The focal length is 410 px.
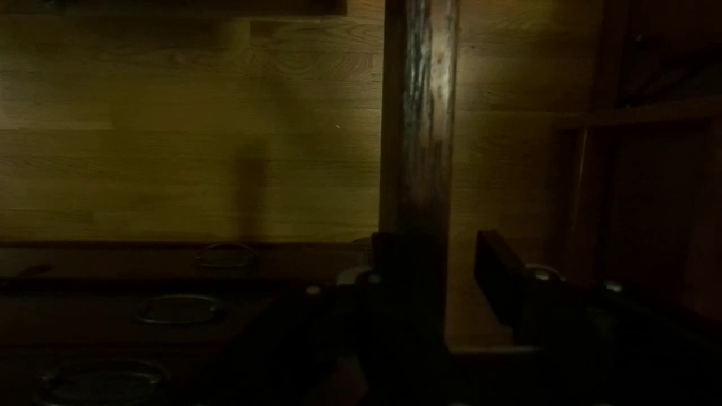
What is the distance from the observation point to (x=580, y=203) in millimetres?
852

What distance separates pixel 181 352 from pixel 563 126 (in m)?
0.825

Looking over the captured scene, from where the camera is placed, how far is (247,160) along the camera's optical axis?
0.915 meters

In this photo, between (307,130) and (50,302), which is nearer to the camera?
(50,302)

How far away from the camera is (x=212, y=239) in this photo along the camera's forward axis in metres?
0.937

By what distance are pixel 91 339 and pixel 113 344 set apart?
2.8 centimetres

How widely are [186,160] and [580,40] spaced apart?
2.939 ft

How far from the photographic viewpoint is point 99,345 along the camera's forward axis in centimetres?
41.1

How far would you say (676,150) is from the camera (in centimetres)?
67.5

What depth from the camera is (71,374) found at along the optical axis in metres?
0.352

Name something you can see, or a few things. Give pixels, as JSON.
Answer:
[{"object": "long dark wooden bar", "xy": [419, 113]}]

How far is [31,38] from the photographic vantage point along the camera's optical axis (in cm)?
85.9

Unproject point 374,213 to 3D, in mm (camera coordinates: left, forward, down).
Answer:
(-23, 942, 18)

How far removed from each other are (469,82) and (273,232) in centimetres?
54.8

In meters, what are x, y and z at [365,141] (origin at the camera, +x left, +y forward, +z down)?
(-0.003, 0.917, -0.143)

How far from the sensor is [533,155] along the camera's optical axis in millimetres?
933

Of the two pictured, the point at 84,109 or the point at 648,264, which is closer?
the point at 648,264
